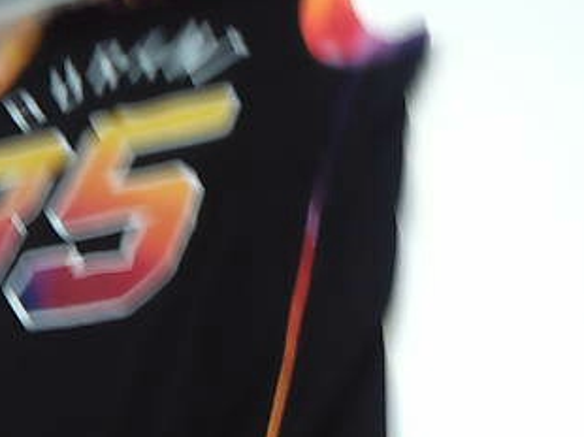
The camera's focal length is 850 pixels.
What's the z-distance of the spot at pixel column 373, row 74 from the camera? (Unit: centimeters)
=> 47.9 cm
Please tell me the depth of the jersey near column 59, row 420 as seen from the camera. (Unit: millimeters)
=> 364 mm
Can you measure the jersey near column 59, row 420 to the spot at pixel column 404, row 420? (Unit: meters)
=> 0.153 m
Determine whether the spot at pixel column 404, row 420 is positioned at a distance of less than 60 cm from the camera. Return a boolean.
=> True
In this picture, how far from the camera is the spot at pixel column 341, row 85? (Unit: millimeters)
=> 484 mm
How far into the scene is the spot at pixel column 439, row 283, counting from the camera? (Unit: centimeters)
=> 34.3 cm
